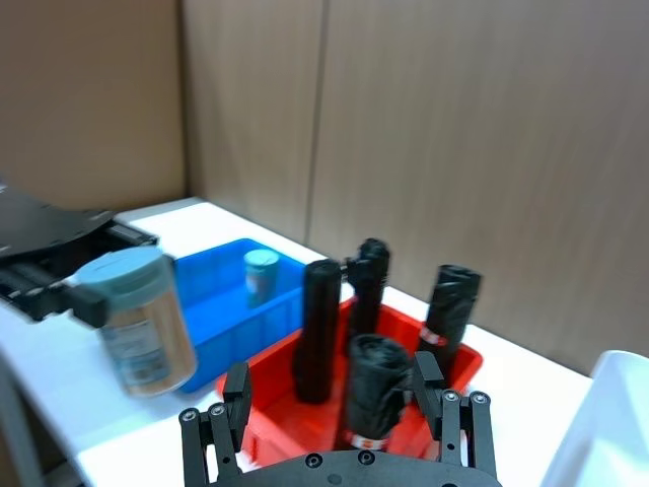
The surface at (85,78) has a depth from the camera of 730 mm.
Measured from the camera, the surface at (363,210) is 693 mm away.
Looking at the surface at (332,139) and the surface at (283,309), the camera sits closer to the surface at (283,309).
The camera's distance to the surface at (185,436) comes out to 131 mm.
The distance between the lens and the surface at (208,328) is 554 mm.
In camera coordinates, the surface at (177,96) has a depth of 890 mm.
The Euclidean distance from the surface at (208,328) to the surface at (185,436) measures 441 mm.
